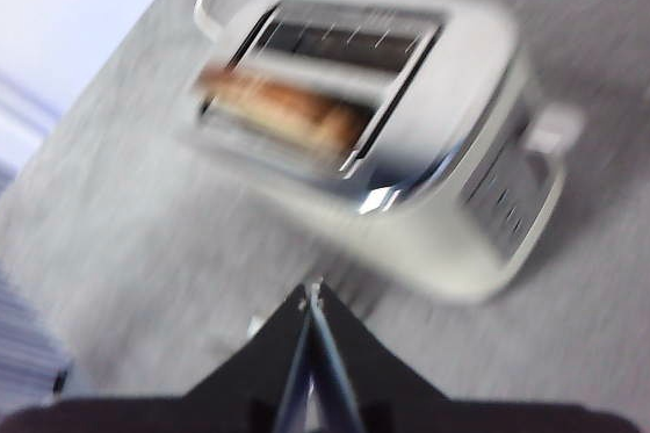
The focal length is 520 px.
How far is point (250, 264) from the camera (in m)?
0.536
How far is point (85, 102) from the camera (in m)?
0.881
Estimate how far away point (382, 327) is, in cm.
43.1
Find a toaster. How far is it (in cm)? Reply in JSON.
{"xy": [440, 197], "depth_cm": 27.5}
